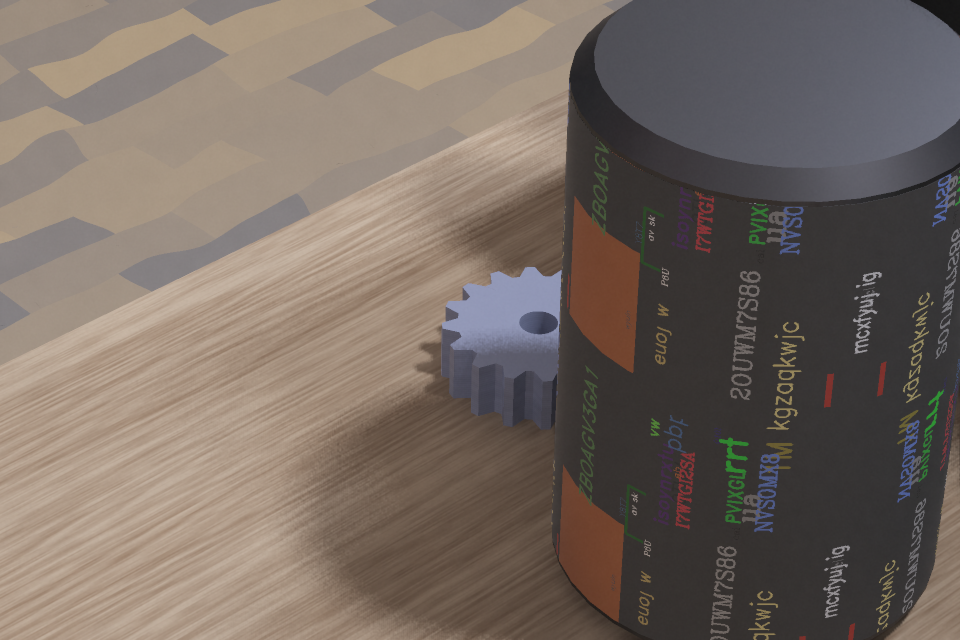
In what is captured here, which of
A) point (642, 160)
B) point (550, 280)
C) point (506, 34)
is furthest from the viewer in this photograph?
point (506, 34)

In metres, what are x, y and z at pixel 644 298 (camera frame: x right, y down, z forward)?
(0.028, -0.004, 0.520)

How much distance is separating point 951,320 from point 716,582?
0.064 m

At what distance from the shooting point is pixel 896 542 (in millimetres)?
553

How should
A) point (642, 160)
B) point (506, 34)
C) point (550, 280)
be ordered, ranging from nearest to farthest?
point (642, 160) < point (550, 280) < point (506, 34)

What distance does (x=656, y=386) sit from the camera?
20.80 inches

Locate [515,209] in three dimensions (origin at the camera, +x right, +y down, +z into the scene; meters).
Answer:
(0.008, -0.025, 0.684)

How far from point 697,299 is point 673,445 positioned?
33 millimetres

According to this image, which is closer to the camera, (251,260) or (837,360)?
(837,360)

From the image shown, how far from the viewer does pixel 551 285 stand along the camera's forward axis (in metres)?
0.639

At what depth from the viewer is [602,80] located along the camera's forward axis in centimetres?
52.0

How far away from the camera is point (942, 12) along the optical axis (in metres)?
0.626

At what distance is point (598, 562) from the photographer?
562 mm

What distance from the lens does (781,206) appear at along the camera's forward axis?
0.498m

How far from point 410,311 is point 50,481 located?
9.2 cm

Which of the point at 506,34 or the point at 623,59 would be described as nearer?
the point at 623,59

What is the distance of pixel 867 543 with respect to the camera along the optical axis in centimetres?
54.7

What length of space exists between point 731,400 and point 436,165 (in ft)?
0.622

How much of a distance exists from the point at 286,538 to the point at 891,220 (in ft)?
0.488

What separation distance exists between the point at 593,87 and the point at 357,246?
0.160 m

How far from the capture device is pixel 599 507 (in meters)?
0.555

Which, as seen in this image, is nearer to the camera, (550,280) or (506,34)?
(550,280)

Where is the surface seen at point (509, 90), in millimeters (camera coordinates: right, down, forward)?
(21, -167, 2212)
